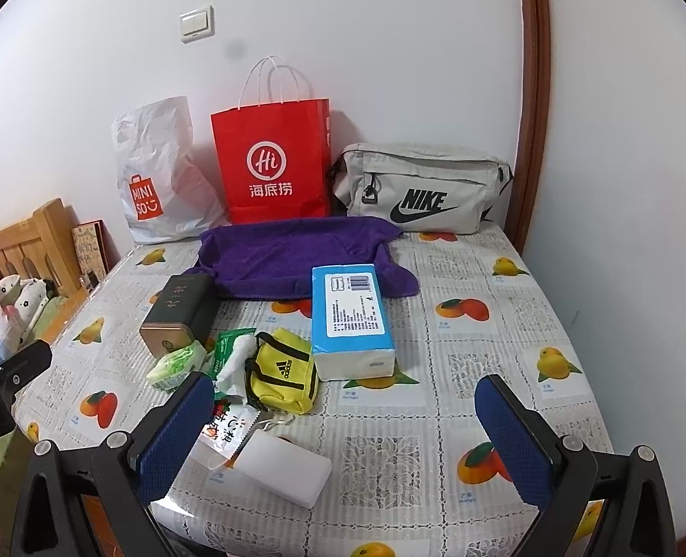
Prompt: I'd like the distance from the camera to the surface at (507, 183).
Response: 27.2 inches

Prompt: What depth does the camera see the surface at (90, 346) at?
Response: 15.0 inches

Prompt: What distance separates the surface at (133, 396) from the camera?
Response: 12.4 inches

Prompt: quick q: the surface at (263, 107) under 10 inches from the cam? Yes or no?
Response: no

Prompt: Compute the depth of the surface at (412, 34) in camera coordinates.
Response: 20.5 inches

